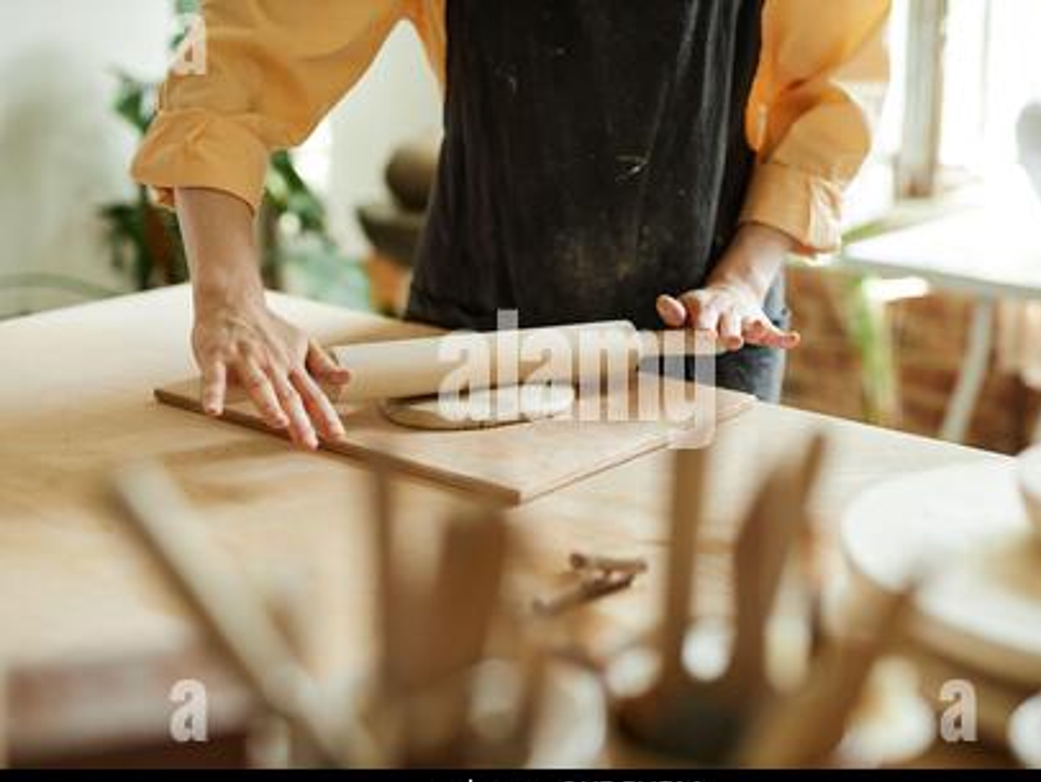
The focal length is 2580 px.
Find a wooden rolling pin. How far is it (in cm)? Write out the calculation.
Location: (506, 357)
Edges: (347, 367), (716, 342)
Size in pixels = √((716 − 347)² + (367 − 342)²) = 370 px
Real size ≈ 32.2 cm
Distance = focal length × real size / size in pixels = 2580 × 32.2 / 370 = 224.5 cm
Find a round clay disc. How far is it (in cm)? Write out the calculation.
Location: (480, 408)
Edges: (385, 416), (575, 398)
Size in pixels = √((575 − 385)² + (416 − 398)²) = 191 px
Real size ≈ 16.3 cm
Distance = focal length × real size / size in pixels = 2580 × 16.3 / 191 = 220.2 cm
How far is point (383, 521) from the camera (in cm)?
142.5
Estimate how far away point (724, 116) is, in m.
2.55
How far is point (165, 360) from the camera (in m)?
2.43
